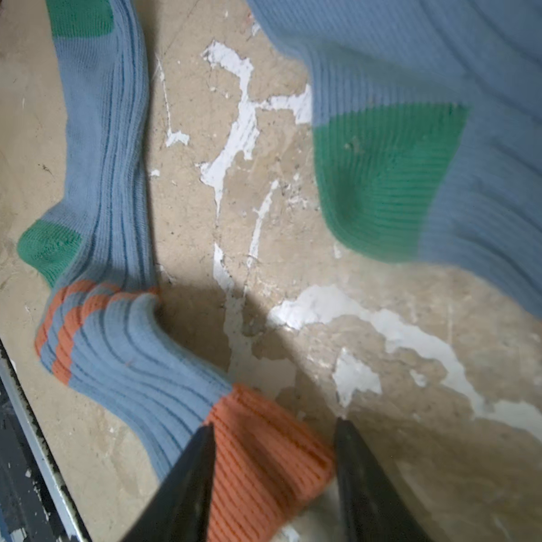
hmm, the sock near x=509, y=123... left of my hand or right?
right
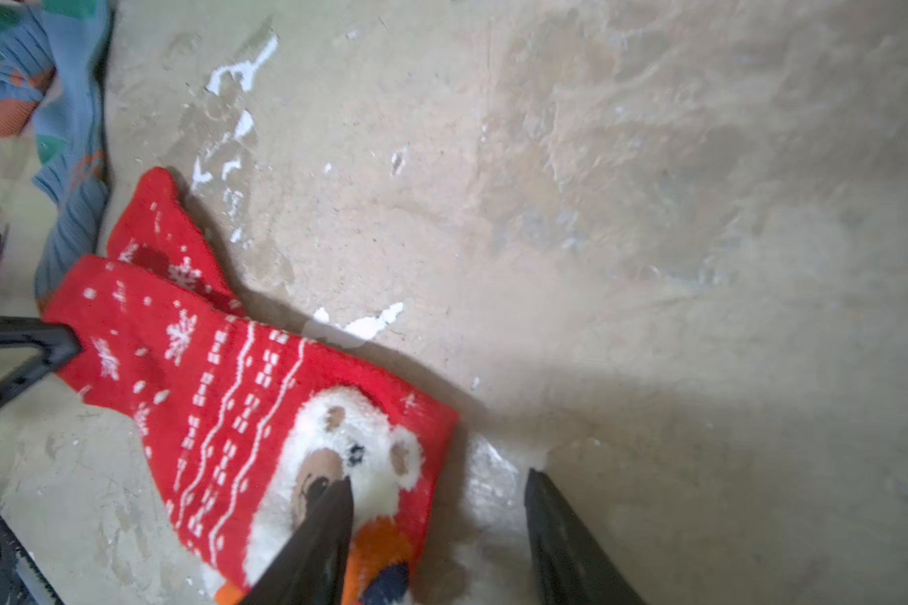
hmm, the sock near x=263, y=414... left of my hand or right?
left
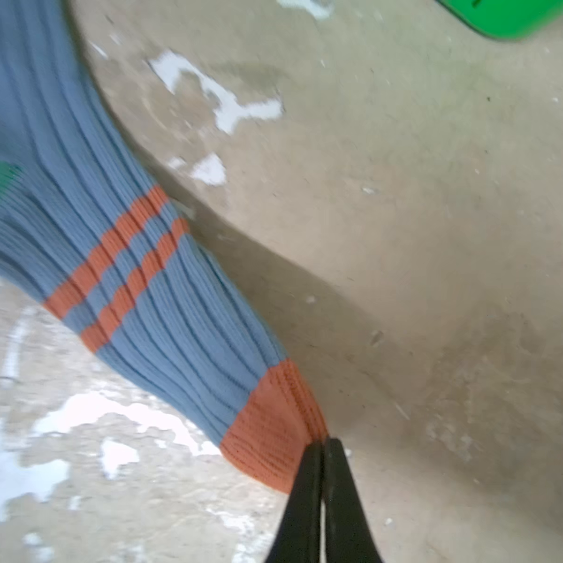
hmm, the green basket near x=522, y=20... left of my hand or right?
right
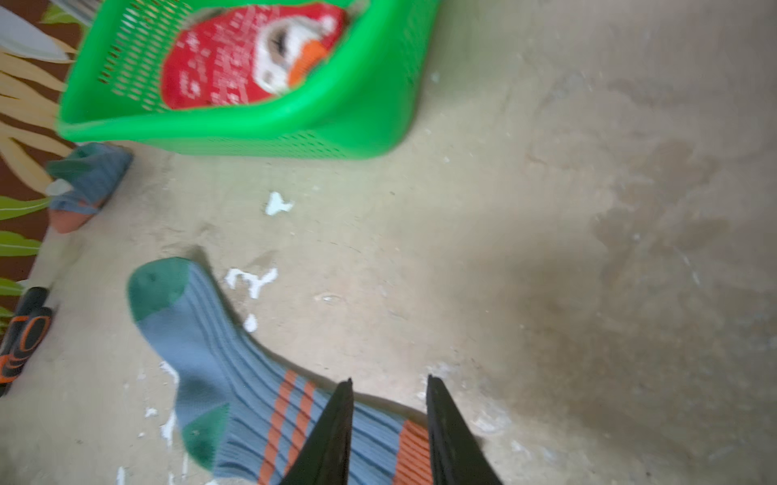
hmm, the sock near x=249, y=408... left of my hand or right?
left
